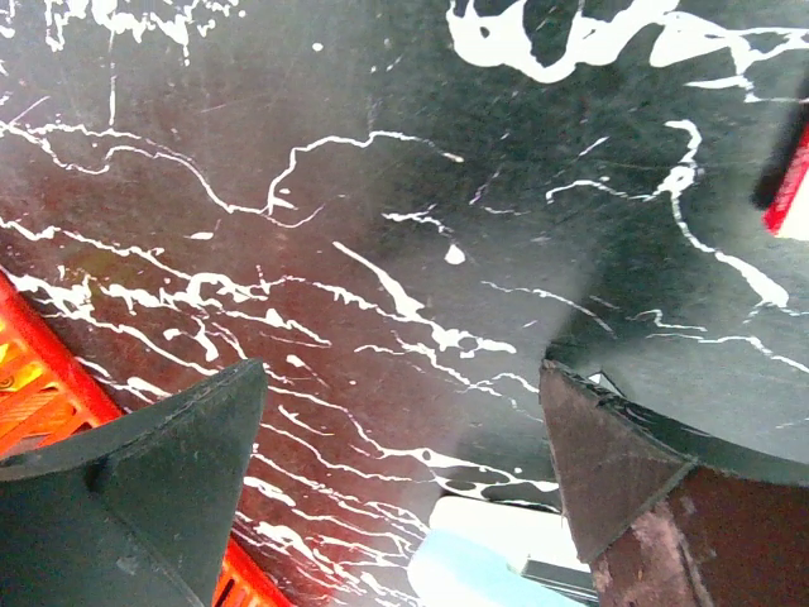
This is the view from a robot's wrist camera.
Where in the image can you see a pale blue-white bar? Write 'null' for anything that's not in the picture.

x=499, y=562

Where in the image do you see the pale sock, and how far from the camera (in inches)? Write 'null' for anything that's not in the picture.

null

